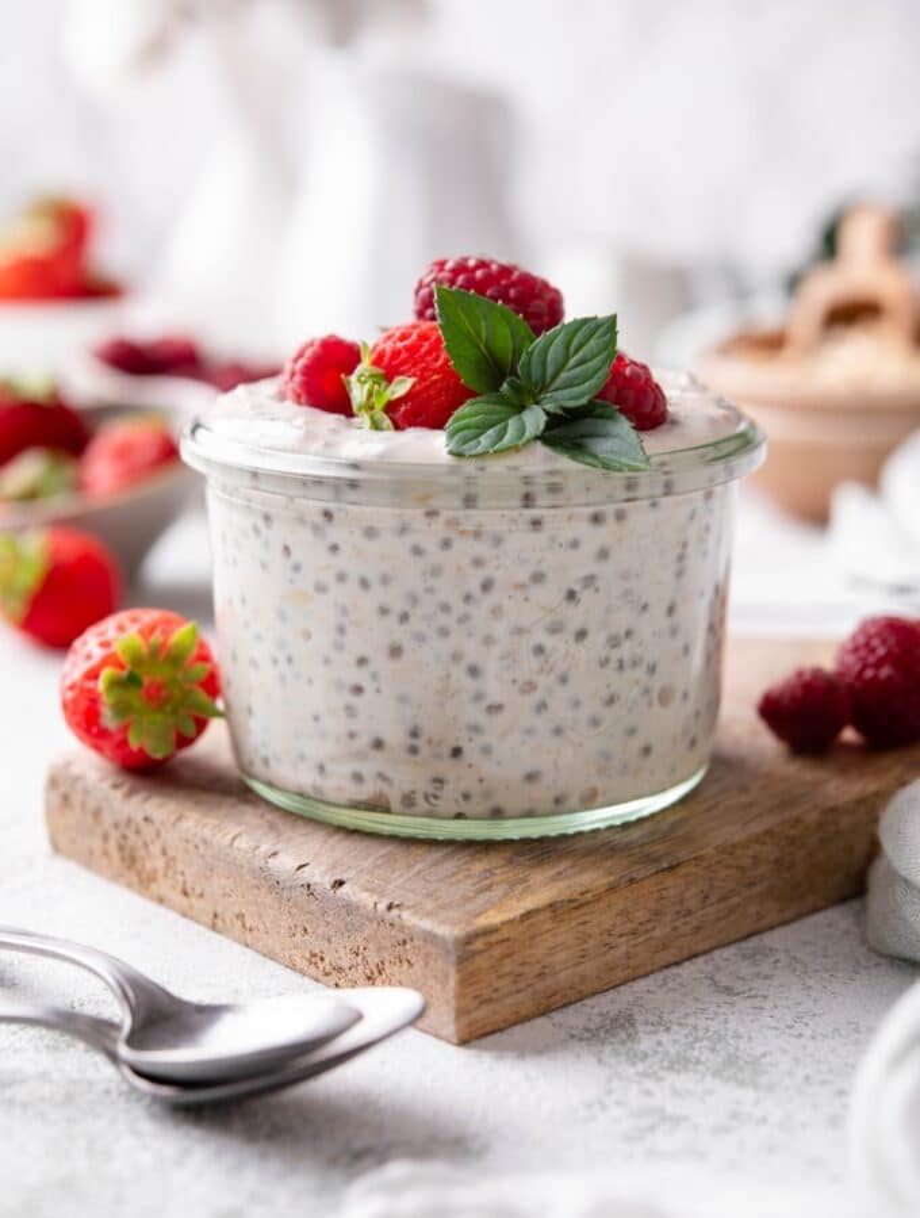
**0.01 meters: is the strawberry @ (140,686) wider than that? (Y/N)**
Y.

**Compute the real length of the raspberry @ (493,288). Measure in m. Leave out the unit.**
0.022

**will need to grip the clear glass jar @ (471,629), how wide is it
Measure in m. Leave out the unit.**
0.078

